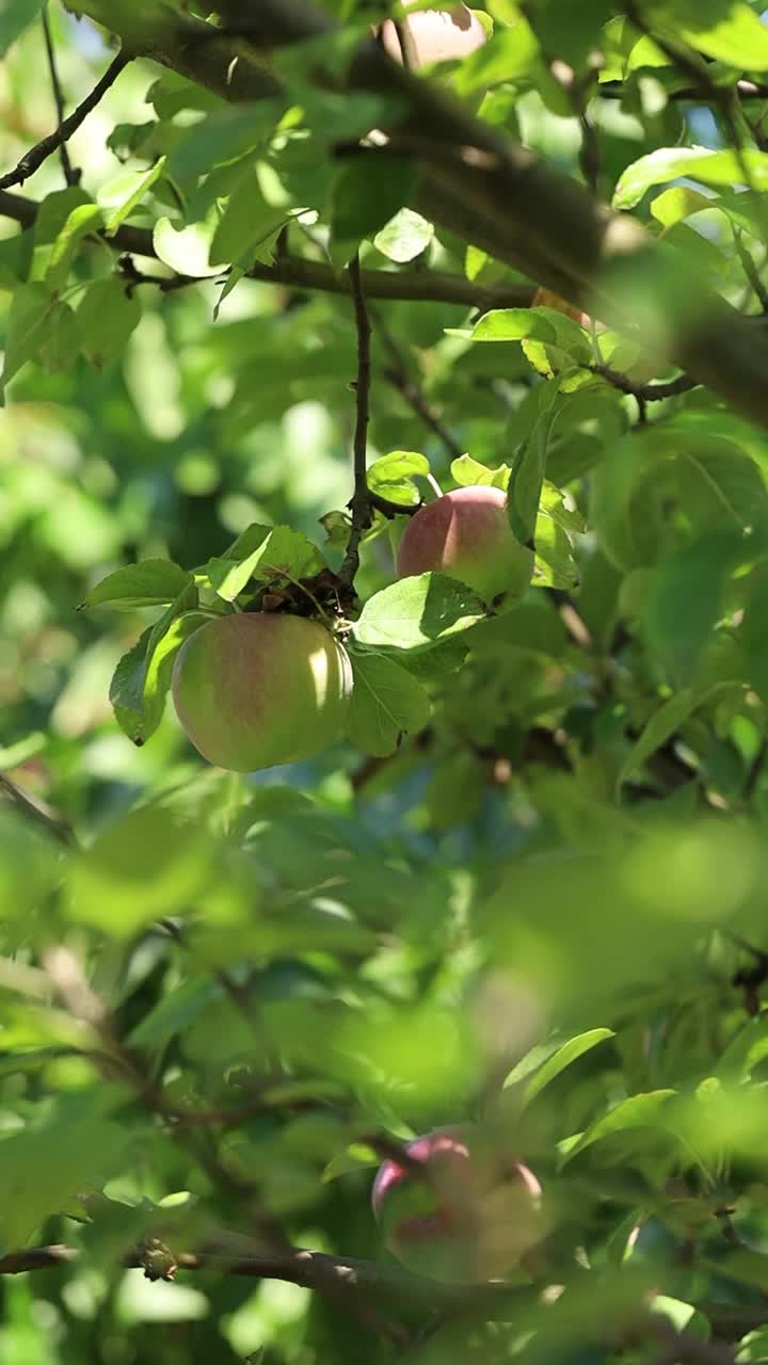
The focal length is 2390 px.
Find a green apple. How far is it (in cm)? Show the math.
Location: (261, 690)
Opposite edges: (174, 697), (351, 681)
Size in pixels = sqrt((351 - 174)^2 + (697 - 681)^2) = 178 px
Actual size: about 7.1 cm
Distance = focal length * actual size / size in pixels = 2390 * 7.1 / 178 = 95.3 cm
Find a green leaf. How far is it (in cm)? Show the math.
Location: (534, 462)
Opposite edges: (518, 540), (558, 380)
Size in pixels = sqrt((558 - 518)^2 + (540 - 380)^2) = 165 px
Actual size: about 6.2 cm
Distance = focal length * actual size / size in pixels = 2390 * 6.2 / 165 = 89.8 cm
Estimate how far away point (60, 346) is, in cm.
113.2
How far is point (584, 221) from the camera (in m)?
0.738
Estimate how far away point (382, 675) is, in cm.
98.6
